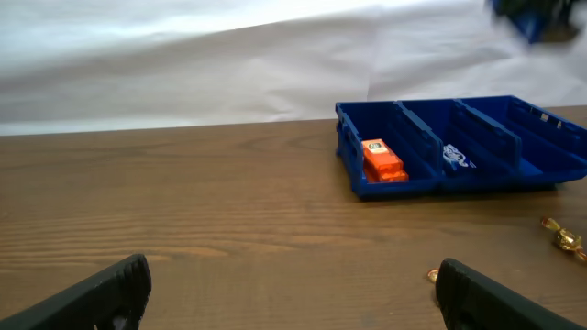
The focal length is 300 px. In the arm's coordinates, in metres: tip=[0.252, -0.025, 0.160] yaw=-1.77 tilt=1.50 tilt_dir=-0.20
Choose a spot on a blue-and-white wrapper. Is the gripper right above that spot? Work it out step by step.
Blue-and-white wrapper: pixel (458, 156)
Where the gripper would land: below the picture
Error right in the picture ≈ 0.226 m
Error up in the picture ≈ 0.327 m
Picture right, in the arm's axes = (cos(yaw), sin(yaw)) = (cos(-1.77), sin(-1.77)) = (-0.198, -0.980)
Picture up, in the arm's axes = (-sin(yaw), cos(yaw)) = (0.980, -0.198)
Move = error right × picture right + error up × picture up = 0.226 × (-0.198, -0.980) + 0.327 × (0.980, -0.198) = (0.276, -0.286) m
Goal = tip + move = (0.252, -0.025) + (0.276, -0.286) = (0.528, -0.311) m
Length of the move = √(0.276² + (-0.286)²) = 0.397 m
Lined up (within 0.02 m)? 0.397 ≥ 0.02, so no
